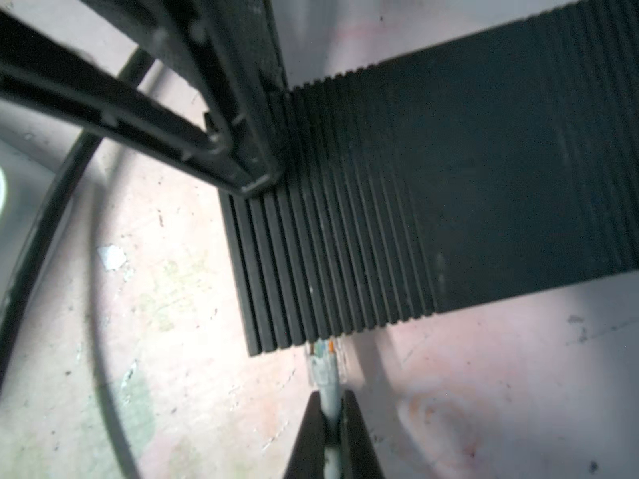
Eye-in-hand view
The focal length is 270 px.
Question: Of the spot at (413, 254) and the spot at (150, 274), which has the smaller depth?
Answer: The spot at (413, 254), by the look of it.

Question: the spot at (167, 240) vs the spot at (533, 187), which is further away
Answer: The spot at (167, 240) is the farther one.

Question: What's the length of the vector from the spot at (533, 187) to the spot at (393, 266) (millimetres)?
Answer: approx 46 millimetres

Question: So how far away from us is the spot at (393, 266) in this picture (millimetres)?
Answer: The depth is 77 millimetres.

